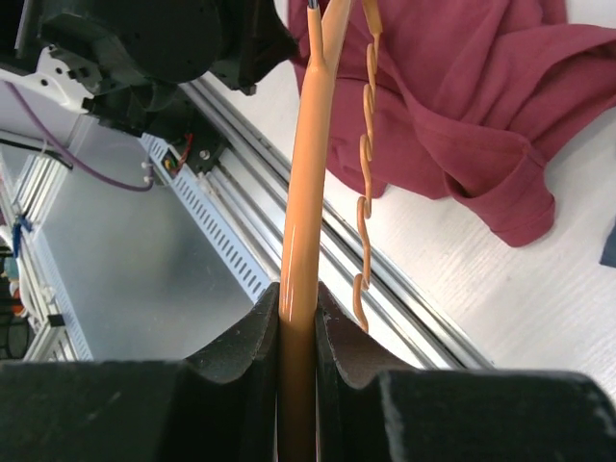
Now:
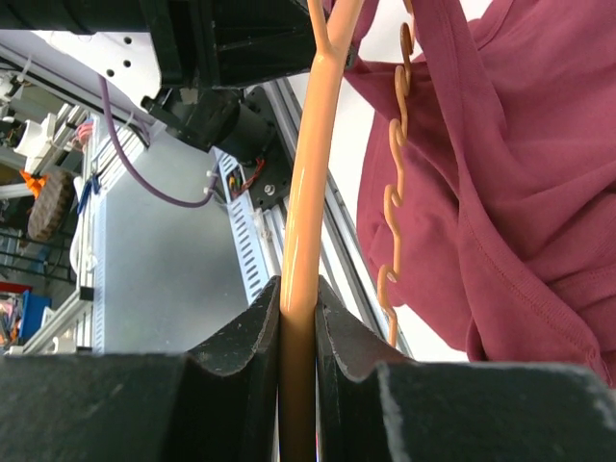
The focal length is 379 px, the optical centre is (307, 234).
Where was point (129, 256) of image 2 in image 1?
[89, 269]
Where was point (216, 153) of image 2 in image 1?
[144, 146]
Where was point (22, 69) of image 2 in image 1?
out of view
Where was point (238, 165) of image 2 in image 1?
[168, 147]
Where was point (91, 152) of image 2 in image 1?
[8, 197]
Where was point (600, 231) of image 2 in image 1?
[439, 83]
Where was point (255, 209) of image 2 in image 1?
[197, 175]
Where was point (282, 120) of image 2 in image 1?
[197, 99]
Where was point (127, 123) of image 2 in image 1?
[43, 151]
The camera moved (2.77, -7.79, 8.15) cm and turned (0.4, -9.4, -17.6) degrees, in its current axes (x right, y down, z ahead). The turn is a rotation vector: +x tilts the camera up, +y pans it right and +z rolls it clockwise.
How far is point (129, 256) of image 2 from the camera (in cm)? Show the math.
In image 1: (89, 269)
Lens distortion: small
Corrected for the turn = (89, 269) rotated by (-0.4, 9.4, 17.6) degrees = (164, 215)
Shift in y = 215 − 256 = -41 px
Pixels from centre = 215 − 234 = -19 px
Depth = (focal length × move down − pixels from centre × move ahead) ÷ shift = (379 × (-7.79) − (-19) × 8.15) ÷ (-41) = (-2952.41 − (-154.85)) ÷ (-41) = -2797.56 ÷ (-41) = 68.2 cm
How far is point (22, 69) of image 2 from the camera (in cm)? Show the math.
In image 1: out of view, so can't triangulate
Depth by eye ≈ 62.0 cm
